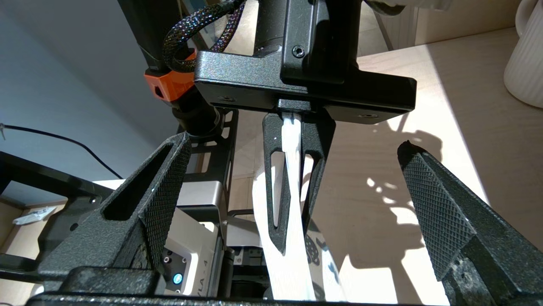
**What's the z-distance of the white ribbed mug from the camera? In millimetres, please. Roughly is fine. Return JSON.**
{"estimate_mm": 288}

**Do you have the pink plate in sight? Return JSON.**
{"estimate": false}

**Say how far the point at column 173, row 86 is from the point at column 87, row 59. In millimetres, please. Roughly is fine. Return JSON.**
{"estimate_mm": 559}

